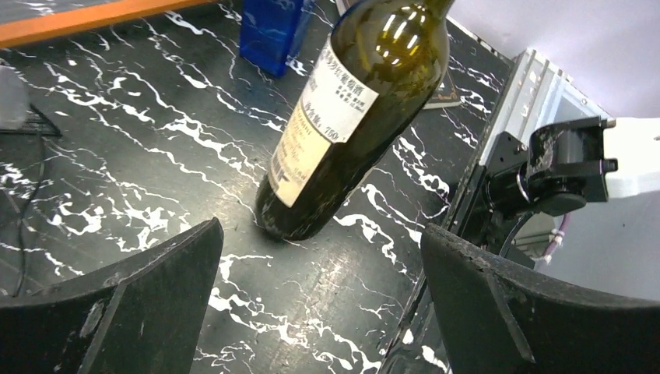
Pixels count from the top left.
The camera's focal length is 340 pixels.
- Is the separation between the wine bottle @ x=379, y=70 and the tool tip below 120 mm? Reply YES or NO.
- YES
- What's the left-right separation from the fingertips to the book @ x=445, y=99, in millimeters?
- right by 173 mm
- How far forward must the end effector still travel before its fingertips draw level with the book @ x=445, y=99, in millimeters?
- around 318 mm
